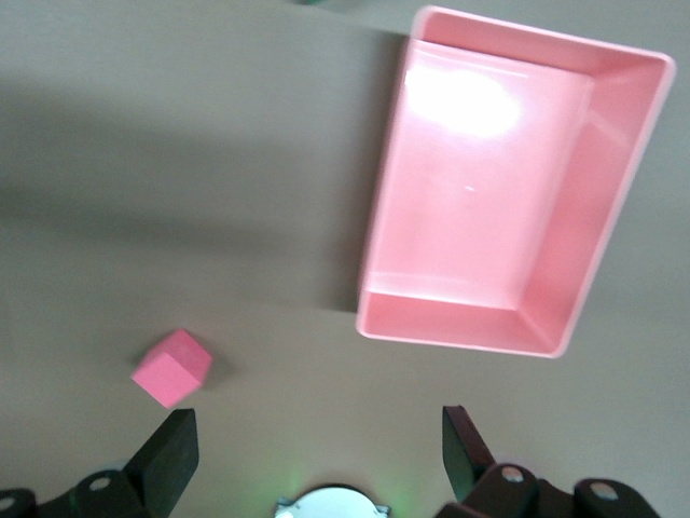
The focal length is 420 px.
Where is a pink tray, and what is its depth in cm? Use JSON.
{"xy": [521, 124], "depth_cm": 48.3}
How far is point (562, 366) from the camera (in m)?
0.606
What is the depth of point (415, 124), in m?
0.477
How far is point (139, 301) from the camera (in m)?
0.532
